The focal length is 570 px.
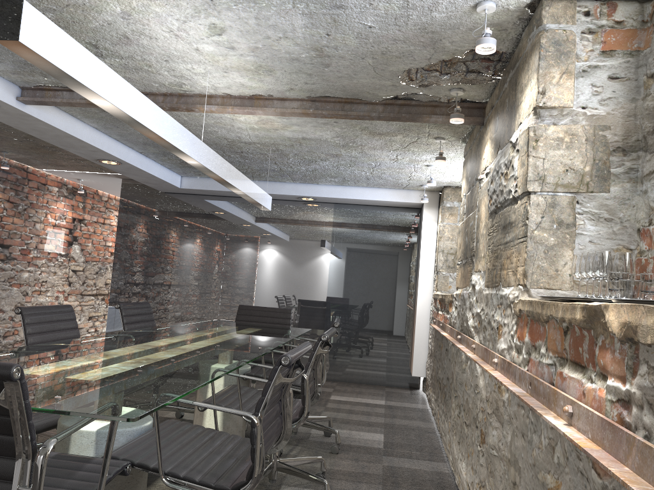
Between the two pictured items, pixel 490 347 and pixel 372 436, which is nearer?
pixel 490 347

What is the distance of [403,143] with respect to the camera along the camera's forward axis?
4168 millimetres

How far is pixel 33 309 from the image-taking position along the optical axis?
9.46 feet

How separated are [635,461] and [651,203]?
45.5 inches

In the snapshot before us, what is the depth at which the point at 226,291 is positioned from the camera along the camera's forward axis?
6.59 metres

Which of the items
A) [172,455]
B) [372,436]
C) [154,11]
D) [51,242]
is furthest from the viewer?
[51,242]

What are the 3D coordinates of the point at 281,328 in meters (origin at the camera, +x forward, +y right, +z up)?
(4.33, -0.34, -0.64)

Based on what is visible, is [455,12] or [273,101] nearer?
[455,12]

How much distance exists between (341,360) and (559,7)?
489cm

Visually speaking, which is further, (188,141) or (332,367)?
(332,367)

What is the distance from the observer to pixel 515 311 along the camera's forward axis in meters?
1.96

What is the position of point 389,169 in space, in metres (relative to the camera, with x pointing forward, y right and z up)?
(5.12, 0.56, 0.68)

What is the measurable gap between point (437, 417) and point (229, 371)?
8.85 feet

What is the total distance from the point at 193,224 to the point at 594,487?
597 cm

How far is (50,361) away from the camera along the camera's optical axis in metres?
2.04

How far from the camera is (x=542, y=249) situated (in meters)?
1.97

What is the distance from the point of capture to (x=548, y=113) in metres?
2.00

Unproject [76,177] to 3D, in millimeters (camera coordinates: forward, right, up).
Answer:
(5872, -2592, 699)

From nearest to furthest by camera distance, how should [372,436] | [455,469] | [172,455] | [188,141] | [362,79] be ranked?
[172,455] → [188,141] → [362,79] → [455,469] → [372,436]

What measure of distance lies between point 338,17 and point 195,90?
135 centimetres

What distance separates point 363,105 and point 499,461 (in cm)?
207

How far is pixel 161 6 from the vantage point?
2334 millimetres

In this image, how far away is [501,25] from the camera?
7.42 ft
